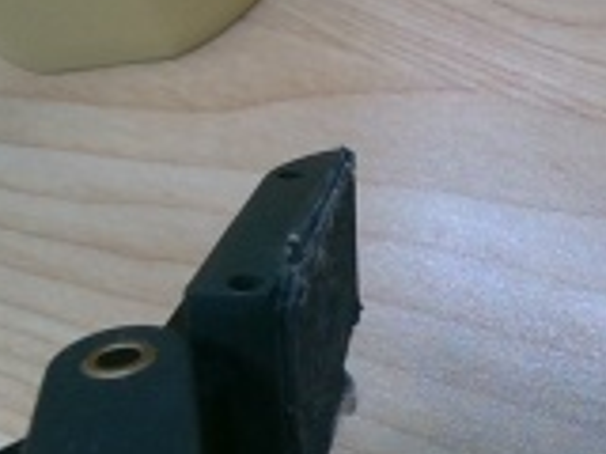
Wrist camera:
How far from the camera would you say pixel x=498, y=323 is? 4.9in
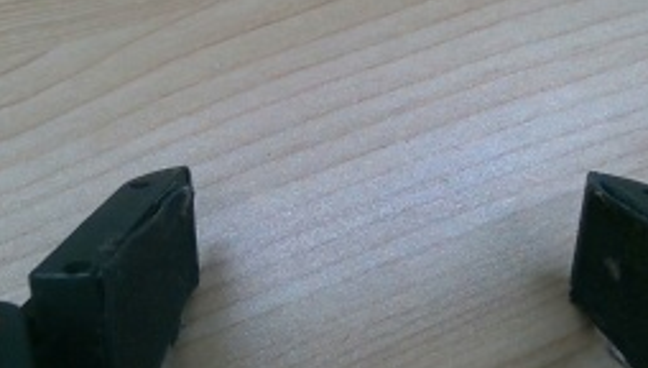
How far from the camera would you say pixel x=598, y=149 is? 4.8in
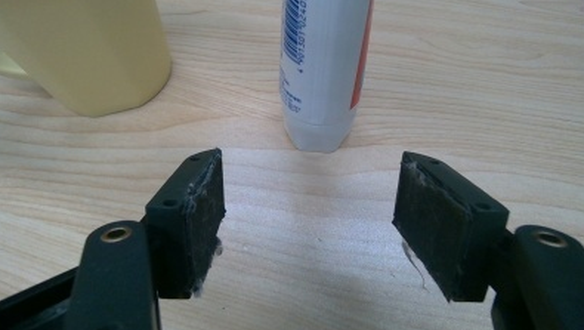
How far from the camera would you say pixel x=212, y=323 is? 5.0in
